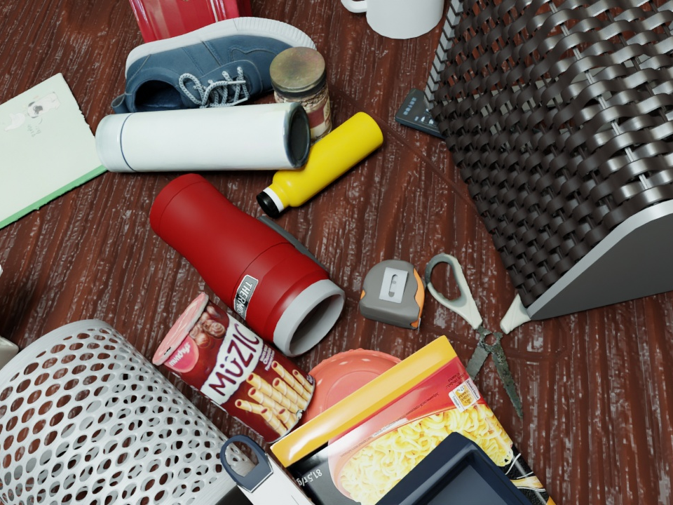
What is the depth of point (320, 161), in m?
0.651
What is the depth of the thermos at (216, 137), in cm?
67.6
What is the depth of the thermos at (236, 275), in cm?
62.1
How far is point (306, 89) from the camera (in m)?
0.648
